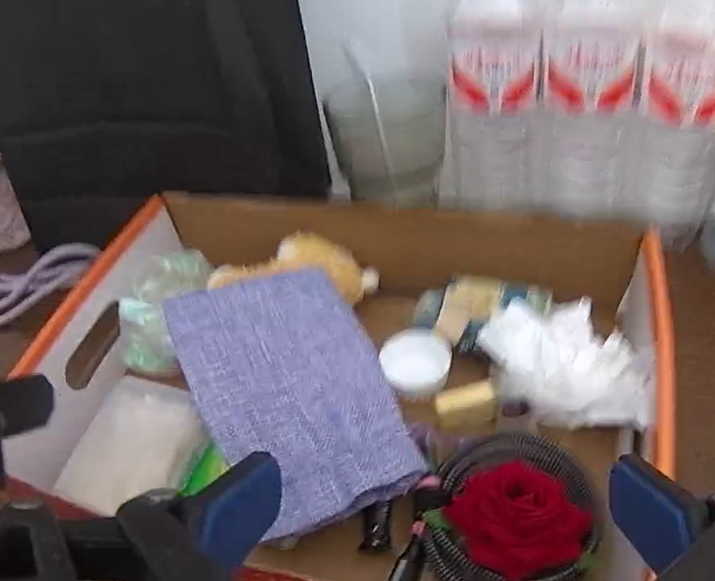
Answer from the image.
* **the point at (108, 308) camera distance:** 37.5 cm
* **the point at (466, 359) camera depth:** 34.9 cm
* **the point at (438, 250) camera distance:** 37.0 cm
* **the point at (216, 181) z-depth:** 40.8 cm
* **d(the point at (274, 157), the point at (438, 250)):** 13.7 cm
